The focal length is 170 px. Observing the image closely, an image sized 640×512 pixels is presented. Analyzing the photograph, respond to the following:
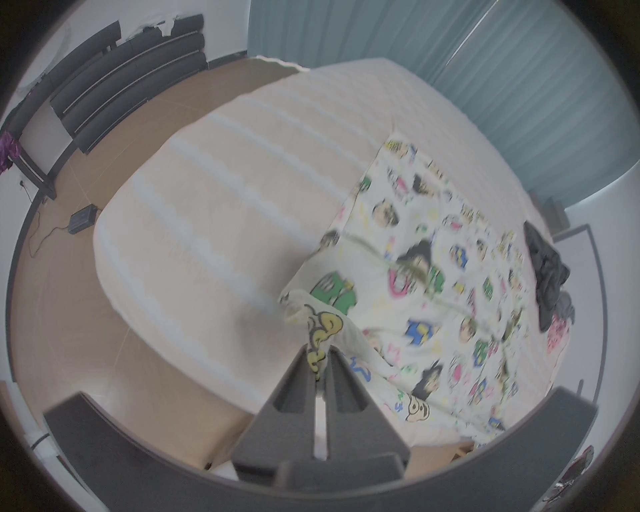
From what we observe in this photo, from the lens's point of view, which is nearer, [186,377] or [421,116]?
[186,377]

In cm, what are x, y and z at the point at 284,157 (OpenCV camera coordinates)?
(-4.7, -13.1, 20.9)

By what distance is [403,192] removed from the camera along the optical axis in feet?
0.77

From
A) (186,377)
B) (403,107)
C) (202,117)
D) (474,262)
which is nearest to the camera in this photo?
(186,377)

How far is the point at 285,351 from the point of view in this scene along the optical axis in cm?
14.7

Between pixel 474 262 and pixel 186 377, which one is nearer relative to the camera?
pixel 186 377

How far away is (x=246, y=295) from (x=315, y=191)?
0.467ft

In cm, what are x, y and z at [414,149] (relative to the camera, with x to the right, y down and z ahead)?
(18.3, -20.5, 27.3)

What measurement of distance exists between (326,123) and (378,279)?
0.27 metres

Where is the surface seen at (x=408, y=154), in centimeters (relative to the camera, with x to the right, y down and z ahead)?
(16.5, -18.7, 27.0)

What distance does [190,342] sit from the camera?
0.428ft

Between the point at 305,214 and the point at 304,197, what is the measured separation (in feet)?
0.08

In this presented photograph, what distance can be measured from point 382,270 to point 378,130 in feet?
0.95

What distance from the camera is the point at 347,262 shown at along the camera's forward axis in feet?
0.56

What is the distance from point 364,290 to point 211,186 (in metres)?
0.20

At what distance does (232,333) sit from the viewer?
140mm

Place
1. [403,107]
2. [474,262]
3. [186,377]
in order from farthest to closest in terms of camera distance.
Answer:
1. [403,107]
2. [474,262]
3. [186,377]

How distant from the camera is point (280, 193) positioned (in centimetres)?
19.1

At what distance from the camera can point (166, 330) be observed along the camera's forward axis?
4.97 inches

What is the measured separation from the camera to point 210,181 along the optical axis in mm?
172

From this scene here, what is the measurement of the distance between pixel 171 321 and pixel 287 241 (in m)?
0.14

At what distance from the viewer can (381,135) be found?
282 millimetres
